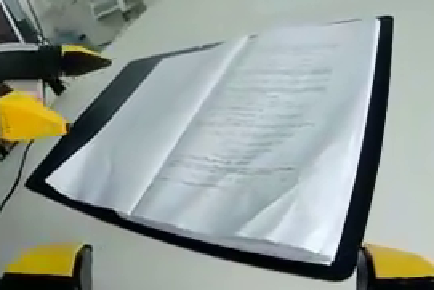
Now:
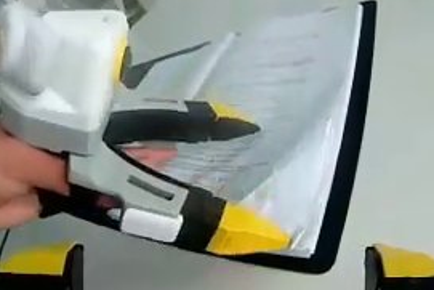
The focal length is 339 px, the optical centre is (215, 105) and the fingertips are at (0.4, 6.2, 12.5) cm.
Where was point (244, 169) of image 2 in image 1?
[263, 172]
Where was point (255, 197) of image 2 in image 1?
[277, 204]
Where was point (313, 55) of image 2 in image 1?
[332, 65]
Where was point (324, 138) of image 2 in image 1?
[347, 148]
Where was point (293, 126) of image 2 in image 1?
[313, 133]
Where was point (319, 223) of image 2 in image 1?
[339, 231]
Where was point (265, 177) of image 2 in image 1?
[286, 183]
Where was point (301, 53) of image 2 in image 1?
[320, 62]
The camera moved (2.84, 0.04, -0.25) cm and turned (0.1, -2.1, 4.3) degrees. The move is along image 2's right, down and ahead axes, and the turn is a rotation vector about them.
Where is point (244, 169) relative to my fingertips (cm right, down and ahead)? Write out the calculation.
Same point in image 1: (263, 172)
Lens distortion: small
Without the rotation = (263, 172) rotated by (-0.1, 2.1, -4.3) degrees = (281, 169)
Disparity in x = 281 − 244 = 37 px
Pixels from centre = 281 − 215 = 66 px
Depth = (focal length × move right − pixels from centre × move ahead) / disparity = (339 × 2.84 − 66 × (-0.25)) / 37 = (962.76 − (-16.5)) / 37 = 979.26 / 37 = 26.5 cm
Right of the camera = (x − centre x) × depth / focal length = (244 − 215) × 26.5 / 339 = 2.3 cm
Down from the camera = (y − centre y) × depth / focal length = (169 − 105) × 26.5 / 339 = 5.0 cm
Offset = (right, down, depth) − fingertips = (2.3, 5.0, 26.5) − (0.4, 6.2, 12.5) = (1.9, -1.2, 14.0) cm
Would the fingertips close on that exact spot? no
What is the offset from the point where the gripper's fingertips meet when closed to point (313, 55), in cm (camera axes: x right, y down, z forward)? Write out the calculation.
Same point in image 1: (332, 65)
Lens distortion: small
Without the rotation = (332, 65) rotated by (-0.1, 2.1, -4.3) degrees = (343, 56)
Disparity in x = 343 − 313 = 30 px
Pixels from centre = 343 − 215 = 128 px
Depth = (focal length × move right − pixels from centre × move ahead) / disparity = (339 × 2.84 − 128 × (-0.25)) / 30 = (962.76 − (-32)) / 30 = 994.76 / 30 = 33.2 cm
Right of the camera ≈ 9.9 cm
Down from the camera ≈ -5.1 cm
Offset = (right, down, depth) − fingertips = (9.9, -5.1, 33.2) − (0.4, 6.2, 12.5) = (9.5, -11.3, 20.7) cm
Would the fingertips close on that exact spot? no
